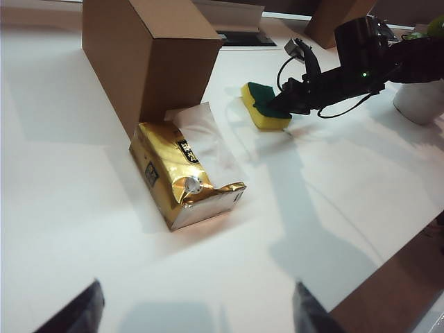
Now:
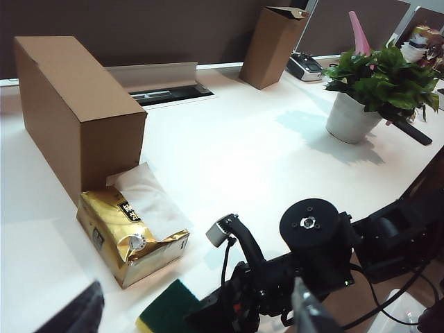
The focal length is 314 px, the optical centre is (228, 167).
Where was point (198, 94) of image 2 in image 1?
[258, 43]
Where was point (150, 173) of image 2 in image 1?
[210, 115]
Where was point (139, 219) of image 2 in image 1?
[197, 161]
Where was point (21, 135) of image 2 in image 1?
[77, 55]
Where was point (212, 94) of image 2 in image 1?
[275, 45]
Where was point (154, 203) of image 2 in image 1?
[212, 147]
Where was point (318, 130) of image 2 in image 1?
[384, 103]
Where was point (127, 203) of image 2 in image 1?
[185, 142]
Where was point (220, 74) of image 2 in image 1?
[284, 25]
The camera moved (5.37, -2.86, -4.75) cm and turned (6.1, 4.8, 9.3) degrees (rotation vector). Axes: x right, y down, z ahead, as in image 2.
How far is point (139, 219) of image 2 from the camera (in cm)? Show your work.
Match in image 1: (197, 161)
Lens distortion: small
With the camera's turn undone = (197, 161) rotated by (-6.1, -4.8, -9.3) degrees = (172, 202)
Parallax in x = 172 − 139 = 33 px
Pixels from centre = 172 − 228 = -56 px
Depth = (focal length × move right − pixels from centre × move ahead) ÷ parallax = (314 × 5.37 − (-56) × (-4.75)) ÷ 33 = (1686.18 − 266) ÷ 33 = 1420.18 ÷ 33 = 43.0 cm
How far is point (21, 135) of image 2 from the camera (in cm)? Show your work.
Match in image 1: (77, 55)
Lens distortion: small
With the camera's turn undone = (77, 55) rotated by (-6.1, -4.8, -9.3) degrees = (34, 115)
Parallax in y = 115 − 135 = -20 px
Pixels from centre = 115 − 167 = -52 px
Depth = (focal length × move down − pixels from centre × move ahead) ÷ parallax = (314 × (-2.86) − (-52) × (-4.75)) ÷ (-20) = (-898.04 − 247) ÷ (-20) = -1145.04 ÷ (-20) = 57.3 cm
